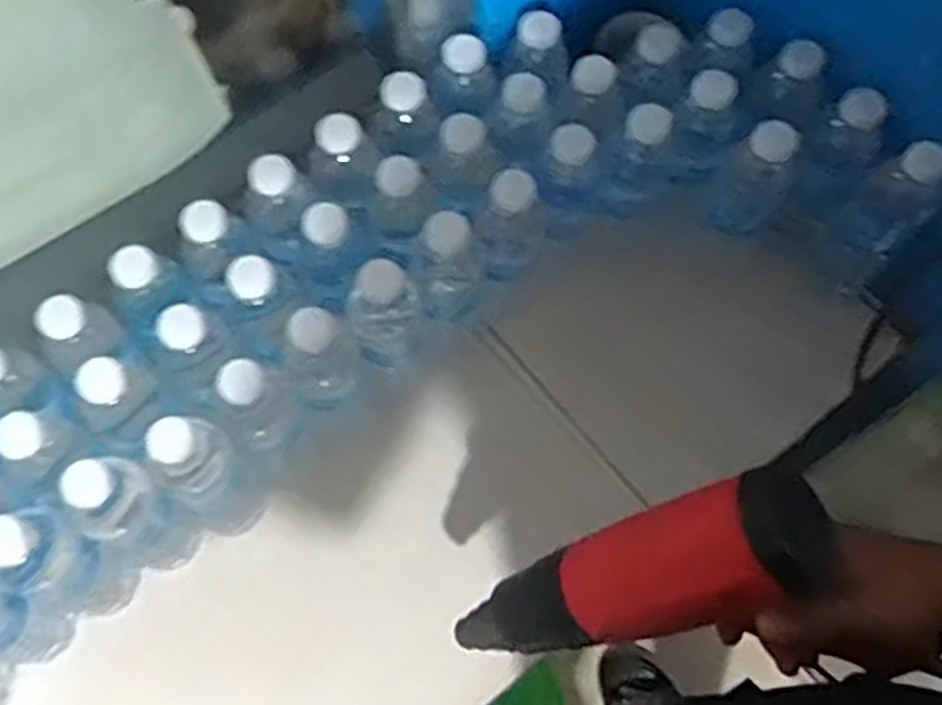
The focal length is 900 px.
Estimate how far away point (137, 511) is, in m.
0.661
